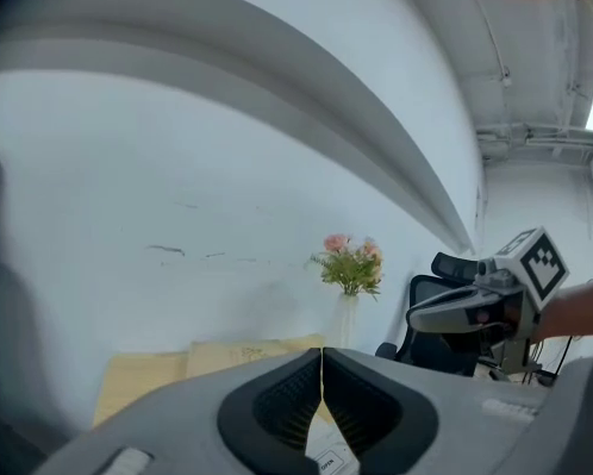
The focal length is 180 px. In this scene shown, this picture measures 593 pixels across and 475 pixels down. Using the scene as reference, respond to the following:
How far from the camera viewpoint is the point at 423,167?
63.4 cm

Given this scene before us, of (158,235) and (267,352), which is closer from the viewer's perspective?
(158,235)

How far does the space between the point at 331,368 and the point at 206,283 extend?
38.8cm

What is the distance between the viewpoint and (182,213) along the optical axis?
360 millimetres

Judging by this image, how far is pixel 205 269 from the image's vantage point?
391 millimetres

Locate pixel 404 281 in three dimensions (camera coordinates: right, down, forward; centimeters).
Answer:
(61.1, 24.3, 88.6)

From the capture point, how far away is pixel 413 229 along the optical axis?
0.881 metres

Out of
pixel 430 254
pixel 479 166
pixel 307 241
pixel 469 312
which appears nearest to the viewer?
pixel 469 312

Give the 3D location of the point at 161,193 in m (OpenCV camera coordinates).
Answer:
(-0.278, -0.095, 0.334)

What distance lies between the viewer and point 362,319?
71.1 centimetres

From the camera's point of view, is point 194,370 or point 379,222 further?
point 379,222

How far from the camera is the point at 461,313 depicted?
128 millimetres

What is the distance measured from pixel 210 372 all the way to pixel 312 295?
359 mm

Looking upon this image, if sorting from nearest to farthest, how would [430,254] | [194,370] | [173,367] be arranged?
[194,370]
[173,367]
[430,254]

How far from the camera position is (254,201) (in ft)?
1.436

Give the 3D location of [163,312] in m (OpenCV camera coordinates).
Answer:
(-0.304, 0.157, 0.344)

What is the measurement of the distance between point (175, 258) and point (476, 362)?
1.325 meters

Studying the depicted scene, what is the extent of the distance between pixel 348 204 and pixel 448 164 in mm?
720

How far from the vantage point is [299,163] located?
19.25 inches

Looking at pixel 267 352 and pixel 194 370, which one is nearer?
pixel 194 370

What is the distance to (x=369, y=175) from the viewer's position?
2.108 ft

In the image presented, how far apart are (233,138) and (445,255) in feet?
3.700

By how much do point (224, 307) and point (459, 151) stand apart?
1.594m
